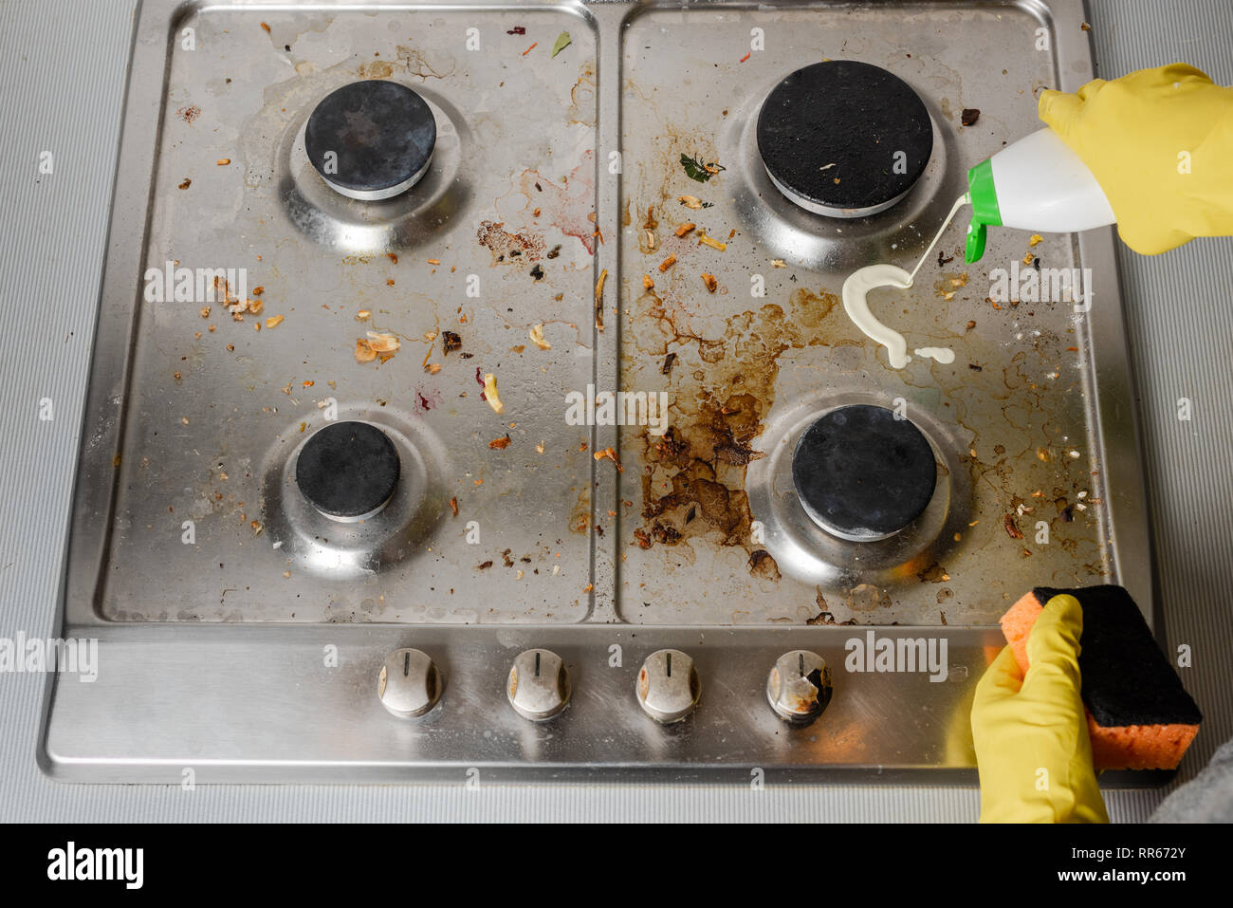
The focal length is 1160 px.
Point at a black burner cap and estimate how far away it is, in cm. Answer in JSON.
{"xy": [843, 138], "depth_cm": 64.8}
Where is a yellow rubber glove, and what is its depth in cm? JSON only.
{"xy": [1036, 730], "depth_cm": 55.0}
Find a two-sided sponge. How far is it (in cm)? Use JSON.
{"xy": [1117, 680], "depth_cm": 55.7}
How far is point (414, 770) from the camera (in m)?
0.580
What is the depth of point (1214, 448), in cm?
64.0
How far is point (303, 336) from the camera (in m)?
0.645
